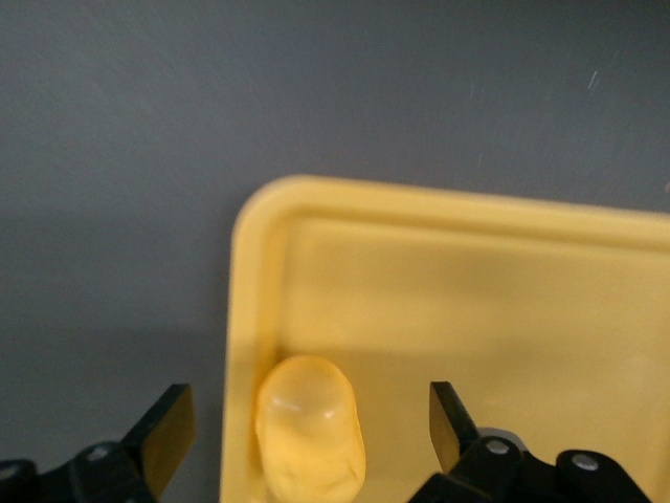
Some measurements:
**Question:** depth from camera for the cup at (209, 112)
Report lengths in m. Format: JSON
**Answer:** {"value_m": null}

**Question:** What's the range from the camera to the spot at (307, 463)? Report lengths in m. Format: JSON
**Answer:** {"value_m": 0.205}

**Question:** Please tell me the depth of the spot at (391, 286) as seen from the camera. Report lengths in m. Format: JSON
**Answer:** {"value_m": 0.247}

